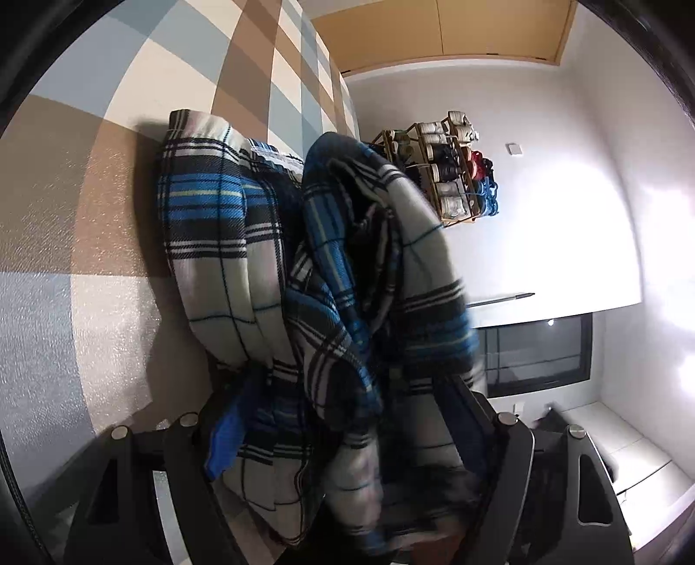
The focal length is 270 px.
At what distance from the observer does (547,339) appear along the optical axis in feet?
5.063

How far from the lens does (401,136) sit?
4.513ft

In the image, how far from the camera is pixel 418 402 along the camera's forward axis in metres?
0.113

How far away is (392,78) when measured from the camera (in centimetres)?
169.8

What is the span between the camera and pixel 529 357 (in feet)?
5.247

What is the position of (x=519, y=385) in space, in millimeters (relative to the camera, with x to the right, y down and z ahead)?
(1279, 654, 1635)

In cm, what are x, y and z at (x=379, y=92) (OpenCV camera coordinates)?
(25.8, -170.8, 174.3)

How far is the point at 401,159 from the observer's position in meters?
1.394

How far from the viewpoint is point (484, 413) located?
0.081 metres

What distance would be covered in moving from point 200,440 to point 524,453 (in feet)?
0.317

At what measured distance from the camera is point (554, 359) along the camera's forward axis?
1539mm

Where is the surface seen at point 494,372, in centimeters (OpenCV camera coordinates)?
(107.2, 54.4, 170.0)

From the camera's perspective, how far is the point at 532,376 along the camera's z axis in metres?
1.599
